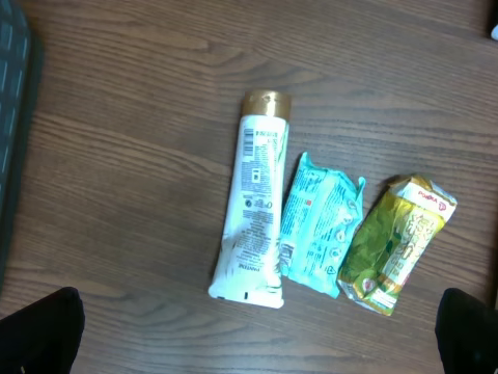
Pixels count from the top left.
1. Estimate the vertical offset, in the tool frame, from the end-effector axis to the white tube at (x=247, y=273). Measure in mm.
Down: 149 mm
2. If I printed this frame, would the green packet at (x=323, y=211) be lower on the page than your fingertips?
No
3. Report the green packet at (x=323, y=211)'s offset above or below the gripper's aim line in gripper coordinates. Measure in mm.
Down: 100 mm
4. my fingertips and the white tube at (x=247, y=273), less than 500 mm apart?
Yes
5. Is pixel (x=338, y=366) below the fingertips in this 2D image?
Yes
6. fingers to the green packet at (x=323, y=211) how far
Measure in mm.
257 mm
